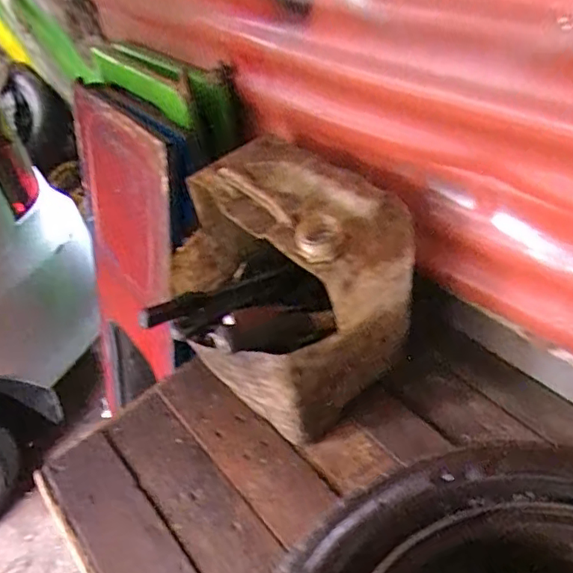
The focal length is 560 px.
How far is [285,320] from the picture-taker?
0.763 metres

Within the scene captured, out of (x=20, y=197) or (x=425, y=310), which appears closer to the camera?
(x=425, y=310)

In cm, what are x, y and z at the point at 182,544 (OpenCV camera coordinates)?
(-13.6, 33.7, 73.6)

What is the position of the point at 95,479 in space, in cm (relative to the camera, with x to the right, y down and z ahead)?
(-27.1, 27.4, 79.8)

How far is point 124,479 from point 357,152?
56.3 centimetres

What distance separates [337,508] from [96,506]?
15.02 inches

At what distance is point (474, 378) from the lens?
82.3 cm

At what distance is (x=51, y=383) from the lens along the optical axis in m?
1.501

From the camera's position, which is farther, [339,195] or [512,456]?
[339,195]

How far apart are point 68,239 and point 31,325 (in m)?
0.234

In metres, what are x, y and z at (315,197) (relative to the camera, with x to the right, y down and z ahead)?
(0.037, -0.116, 0.727)

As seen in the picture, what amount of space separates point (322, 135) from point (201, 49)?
395mm

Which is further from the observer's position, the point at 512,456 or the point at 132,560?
the point at 132,560

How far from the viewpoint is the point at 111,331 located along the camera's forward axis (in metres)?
1.439

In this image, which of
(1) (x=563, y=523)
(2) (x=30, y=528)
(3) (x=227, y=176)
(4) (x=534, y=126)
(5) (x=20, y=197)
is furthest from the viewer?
(2) (x=30, y=528)

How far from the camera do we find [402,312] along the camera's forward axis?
2.517 ft

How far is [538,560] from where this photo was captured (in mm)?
541

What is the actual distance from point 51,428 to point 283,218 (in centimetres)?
121.1

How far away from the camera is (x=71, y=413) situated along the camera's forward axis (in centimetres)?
159.1

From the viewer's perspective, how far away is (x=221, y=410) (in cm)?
84.9

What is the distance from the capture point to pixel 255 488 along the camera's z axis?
762mm

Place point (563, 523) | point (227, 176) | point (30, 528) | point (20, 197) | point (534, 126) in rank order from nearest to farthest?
point (563, 523) → point (534, 126) → point (227, 176) → point (20, 197) → point (30, 528)

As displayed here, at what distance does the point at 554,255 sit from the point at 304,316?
12.53 inches
